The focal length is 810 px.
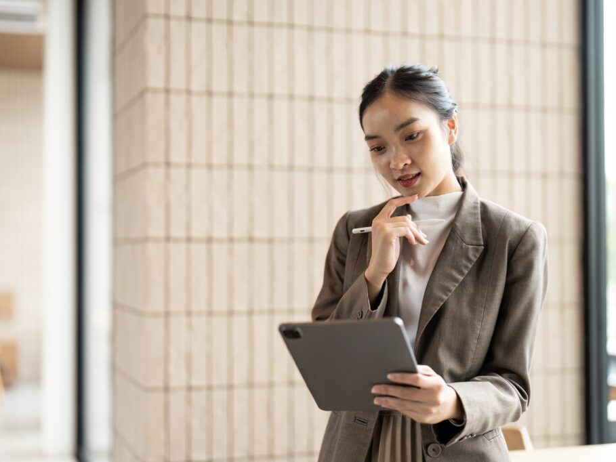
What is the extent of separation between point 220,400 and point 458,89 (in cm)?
160

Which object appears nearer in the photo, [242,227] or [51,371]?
[242,227]

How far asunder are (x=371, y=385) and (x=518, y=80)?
2473 mm

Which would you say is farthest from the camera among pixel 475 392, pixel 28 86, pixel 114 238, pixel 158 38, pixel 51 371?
pixel 28 86

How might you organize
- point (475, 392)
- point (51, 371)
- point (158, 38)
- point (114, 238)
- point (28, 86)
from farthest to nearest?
point (28, 86), point (51, 371), point (114, 238), point (158, 38), point (475, 392)

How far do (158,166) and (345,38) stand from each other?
3.02 ft

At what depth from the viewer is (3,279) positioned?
26.4ft

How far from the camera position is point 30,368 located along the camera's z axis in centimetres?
812

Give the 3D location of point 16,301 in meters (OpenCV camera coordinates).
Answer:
(-2.93, 0.71, 8.10)

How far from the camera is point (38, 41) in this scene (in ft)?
23.5

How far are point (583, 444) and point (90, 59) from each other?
3400 millimetres

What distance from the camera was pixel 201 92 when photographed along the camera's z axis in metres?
3.08

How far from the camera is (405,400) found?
1264 mm

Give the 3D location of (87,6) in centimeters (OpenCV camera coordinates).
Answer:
(-132, -134, 481)

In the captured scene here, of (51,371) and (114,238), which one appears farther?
(51,371)

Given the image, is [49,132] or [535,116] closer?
[535,116]

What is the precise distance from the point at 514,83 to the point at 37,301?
6.06 metres

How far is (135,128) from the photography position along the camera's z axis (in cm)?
320

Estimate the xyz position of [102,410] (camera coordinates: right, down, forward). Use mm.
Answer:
(-1130, 987, 4434)

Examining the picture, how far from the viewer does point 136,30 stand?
10.4 feet

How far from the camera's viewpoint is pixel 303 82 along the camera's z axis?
3203 millimetres

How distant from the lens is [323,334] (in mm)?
1250

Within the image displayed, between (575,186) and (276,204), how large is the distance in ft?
4.38
